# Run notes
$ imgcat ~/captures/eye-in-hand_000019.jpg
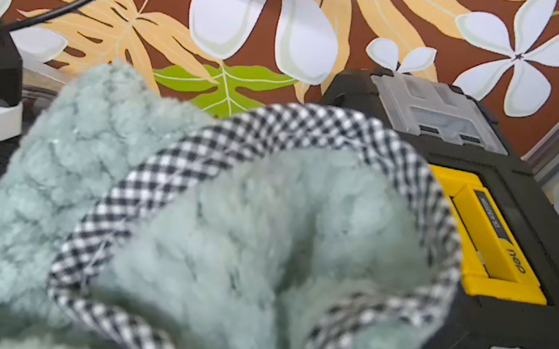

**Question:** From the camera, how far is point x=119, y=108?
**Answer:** Estimated at 90 millimetres.

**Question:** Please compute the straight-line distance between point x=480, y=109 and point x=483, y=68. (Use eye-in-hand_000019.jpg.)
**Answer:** It's about 60 millimetres.

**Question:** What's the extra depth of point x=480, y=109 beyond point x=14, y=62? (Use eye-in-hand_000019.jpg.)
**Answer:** Looks like 335 millimetres.

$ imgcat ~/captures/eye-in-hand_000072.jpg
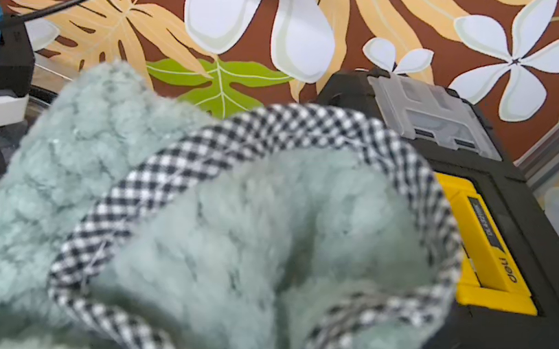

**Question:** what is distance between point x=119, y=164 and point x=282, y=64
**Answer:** I'd say 505 millimetres.

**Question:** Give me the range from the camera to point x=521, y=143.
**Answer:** I'd estimate 613 millimetres.

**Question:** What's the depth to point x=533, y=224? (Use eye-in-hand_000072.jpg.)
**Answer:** That's 435 millimetres.

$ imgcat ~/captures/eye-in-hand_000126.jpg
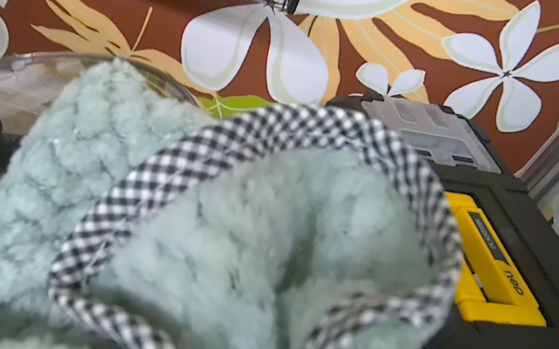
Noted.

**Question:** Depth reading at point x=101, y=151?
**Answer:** Depth: 87 millimetres.

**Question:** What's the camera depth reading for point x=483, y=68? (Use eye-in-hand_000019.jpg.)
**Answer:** 563 millimetres or so.

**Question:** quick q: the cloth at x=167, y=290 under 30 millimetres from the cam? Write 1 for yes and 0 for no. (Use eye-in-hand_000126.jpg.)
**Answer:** 0

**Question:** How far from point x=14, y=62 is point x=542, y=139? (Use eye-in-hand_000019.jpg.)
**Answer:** Approximately 603 millimetres.

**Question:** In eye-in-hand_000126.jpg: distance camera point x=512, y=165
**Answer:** The depth is 630 millimetres.

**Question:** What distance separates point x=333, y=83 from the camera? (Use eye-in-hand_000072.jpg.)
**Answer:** I'd say 490 millimetres.

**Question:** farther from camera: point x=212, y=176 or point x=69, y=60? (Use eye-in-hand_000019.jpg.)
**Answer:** I think point x=69, y=60.

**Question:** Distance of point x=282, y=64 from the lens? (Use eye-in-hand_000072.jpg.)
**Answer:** Around 575 millimetres.

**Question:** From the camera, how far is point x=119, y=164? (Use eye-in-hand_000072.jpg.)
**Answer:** About 87 millimetres from the camera.

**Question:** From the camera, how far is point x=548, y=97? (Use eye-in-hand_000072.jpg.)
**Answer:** Roughly 571 millimetres.

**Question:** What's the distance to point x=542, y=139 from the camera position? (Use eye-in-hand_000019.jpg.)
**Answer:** 613 millimetres from the camera.

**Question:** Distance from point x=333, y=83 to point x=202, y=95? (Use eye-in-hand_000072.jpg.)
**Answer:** I'd say 204 millimetres.

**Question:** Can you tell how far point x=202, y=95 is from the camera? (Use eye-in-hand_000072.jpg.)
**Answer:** About 617 millimetres.

